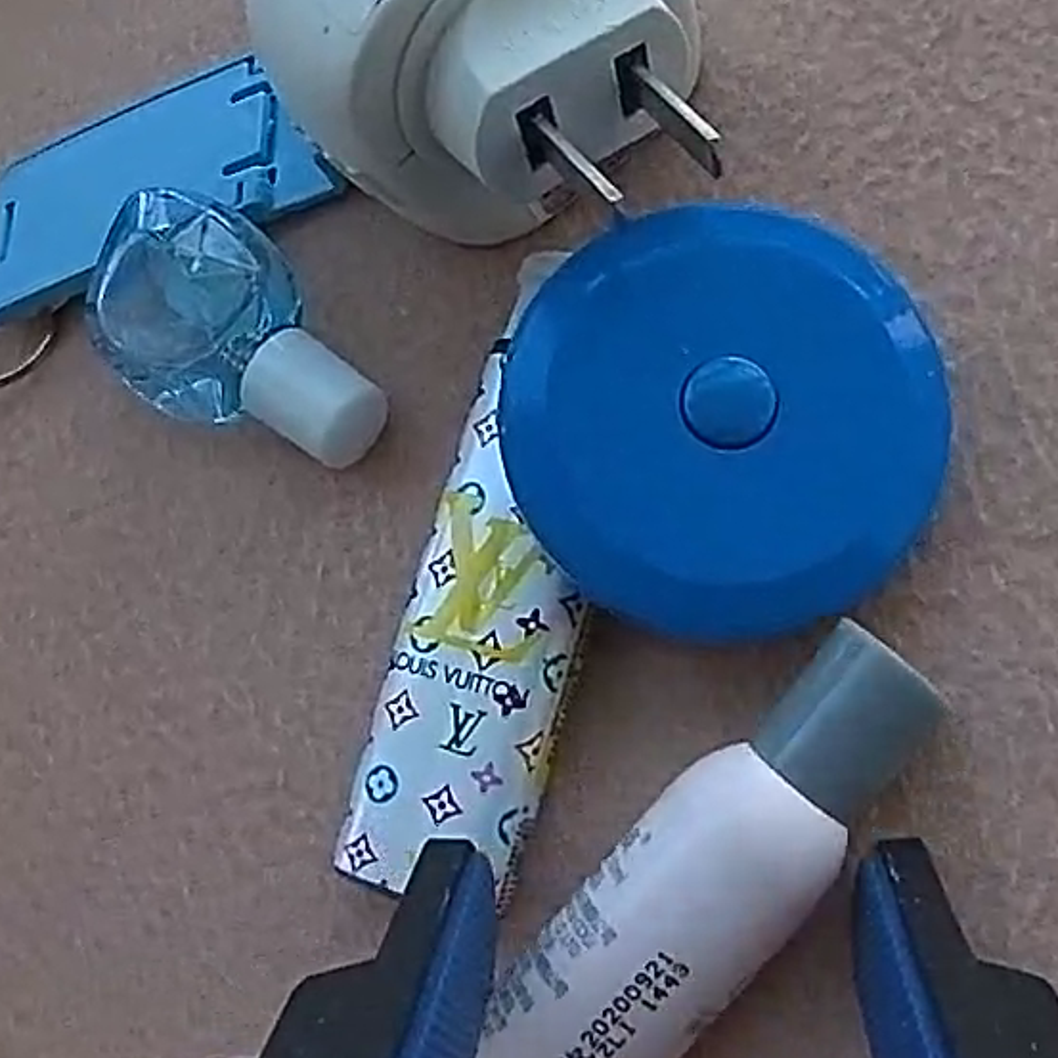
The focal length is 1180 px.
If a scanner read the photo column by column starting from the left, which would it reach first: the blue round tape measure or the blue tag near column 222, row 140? the blue tag
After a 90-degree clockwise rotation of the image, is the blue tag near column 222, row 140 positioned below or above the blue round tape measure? above
